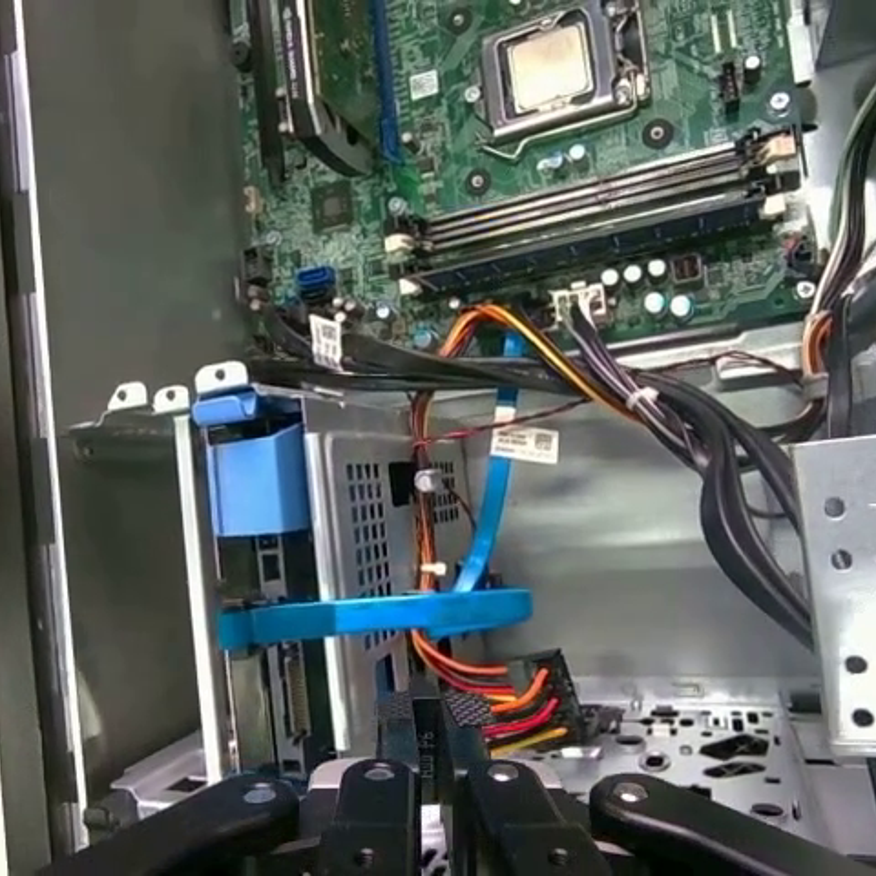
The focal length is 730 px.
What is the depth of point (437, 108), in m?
0.328
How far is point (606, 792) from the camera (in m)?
0.107
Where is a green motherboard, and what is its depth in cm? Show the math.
Pixel: (490, 108)
Edges: (247, 174), (798, 174)
Span in the image = 798 - 247 = 551 px
Actual span ≈ 24.9 cm
Distance from the camera = focal length · actual span / span in the image = 730 · 24.9 / 551 = 33.0 cm
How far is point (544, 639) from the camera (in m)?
0.324
